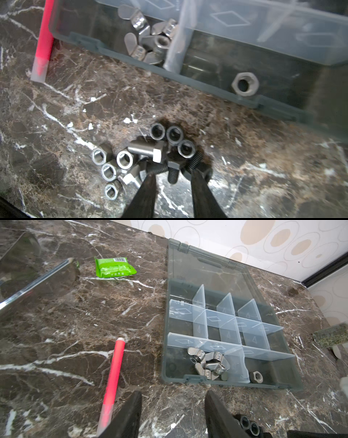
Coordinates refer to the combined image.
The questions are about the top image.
1. I'm trying to aim at the single hex nut at 244,84 — tell me the sideways and up/down shift. Measure in cm. Round it. Answer in a sentence.
The alignment correction needed for the single hex nut at 244,84 in the tool frame is 8 cm to the right and 5 cm up.
2. How much should the hand move in the plane perpendicular to the gripper's axis to point right at the black screw at 172,178? Measure in cm. Round it. Answer in a sentence.
In the wrist camera view, aligning the jaws with the black screw at 172,178 takes a move of 0 cm to the left and 5 cm down.
3. Tell me how much farther the gripper must advance to line up with the single hex nut at 244,84. Measure in cm. Round it. Answer in a sentence.
Counting only the direction the gripper points, the single hex nut at 244,84 is ahead of the jaw tips by 7 cm.
4. What's the along-axis gap between the gripper tips and the black screw at 172,178? Measure in cm. Round it. Answer in a sentence.
Along where the gripper points, the separation between its tips and the black screw at 172,178 is 4 cm.
